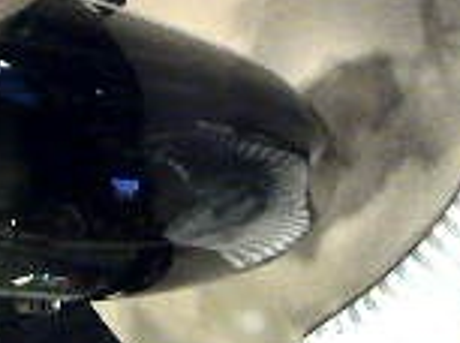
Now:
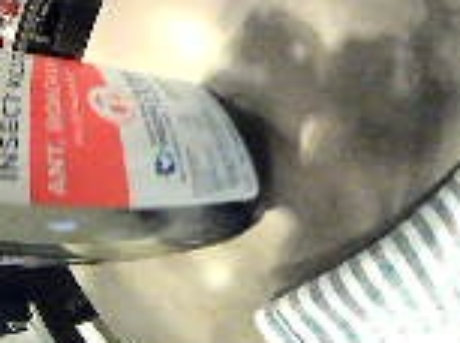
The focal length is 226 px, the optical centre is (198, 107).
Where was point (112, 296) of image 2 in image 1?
out of view
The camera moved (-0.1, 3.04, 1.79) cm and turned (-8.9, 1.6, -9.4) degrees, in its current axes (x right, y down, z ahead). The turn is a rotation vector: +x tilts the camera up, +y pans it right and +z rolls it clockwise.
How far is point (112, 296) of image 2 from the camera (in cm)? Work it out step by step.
In image 1: out of view, so can't triangulate
Estimated depth ≈ 20.0 cm
